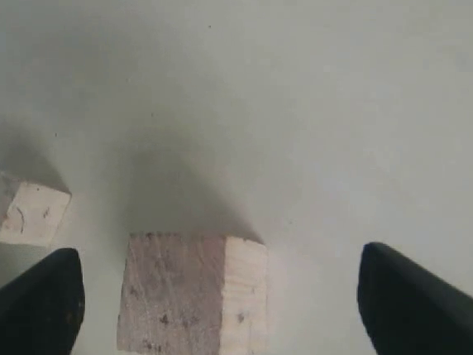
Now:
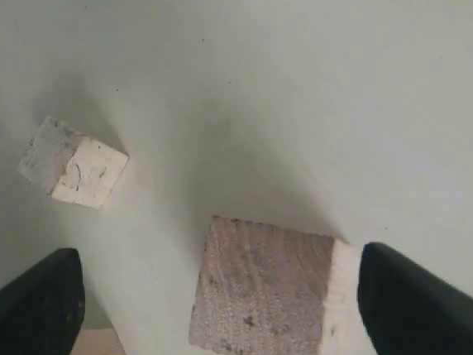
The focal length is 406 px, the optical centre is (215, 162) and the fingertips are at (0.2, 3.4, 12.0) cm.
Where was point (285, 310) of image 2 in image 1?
[192, 305]
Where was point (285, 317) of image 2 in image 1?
[193, 310]
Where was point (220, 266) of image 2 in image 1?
[138, 276]
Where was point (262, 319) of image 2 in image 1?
[174, 315]
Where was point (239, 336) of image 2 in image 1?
[157, 334]
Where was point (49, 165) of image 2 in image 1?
out of view
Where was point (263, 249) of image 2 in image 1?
[171, 255]
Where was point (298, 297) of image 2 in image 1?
[202, 291]
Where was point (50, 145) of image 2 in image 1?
out of view
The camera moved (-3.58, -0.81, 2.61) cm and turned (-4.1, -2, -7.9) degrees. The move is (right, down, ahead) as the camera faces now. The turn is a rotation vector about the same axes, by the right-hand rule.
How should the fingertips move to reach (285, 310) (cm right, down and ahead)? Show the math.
Same point in image 1: (192, 305)
Lens distortion: small
With the camera's turn undone = (192, 305) rotated by (4.1, 2, 7.9) degrees = (190, 270)
Shift in x = 190 - 285 = -95 px
Pixels from centre = 190 - 215 = -25 px
Depth = (focal length * move right - pixels from centre * move ahead) / shift = (406 * (-3.58) - (-25) * 2.61) / (-95) = (-1453.48 - (-65.25)) / (-95) = -1388.23 / (-95) = 14.6 cm
Right of the camera = (x - centre x) * depth / focal length = (285 - 215) * 14.6 / 406 = 2.5 cm
Down from the camera = (y - centre y) * depth / focal length = (310 - 162) * 14.6 / 406 = 5.3 cm
From the fingertips = (right, down, depth) - fingertips = (2.5, 5.3, 14.6) - (0.2, 3.4, 12.0) = (2.3, 1.9, 2.6) cm
If I closed now, would that point be between the fingertips? no
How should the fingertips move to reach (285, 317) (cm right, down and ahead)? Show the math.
Same point in image 1: (193, 310)
Lens distortion: small
With the camera's turn undone = (193, 310) rotated by (4.1, 2, 7.9) degrees = (190, 274)
Shift in x = 190 - 285 = -95 px
Pixels from centre = 190 - 215 = -25 px
Depth = (focal length * move right - pixels from centre * move ahead) / shift = (406 * (-3.58) - (-25) * 2.61) / (-95) = (-1453.48 - (-65.25)) / (-95) = -1388.23 / (-95) = 14.6 cm
Right of the camera = (x - centre x) * depth / focal length = (285 - 215) * 14.6 / 406 = 2.5 cm
Down from the camera = (y - centre y) * depth / focal length = (317 - 162) * 14.6 / 406 = 5.6 cm
From the fingertips = (right, down, depth) - fingertips = (2.5, 5.6, 14.6) - (0.2, 3.4, 12.0) = (2.3, 2.2, 2.6) cm
If I closed now, would that point be between the fingertips? no
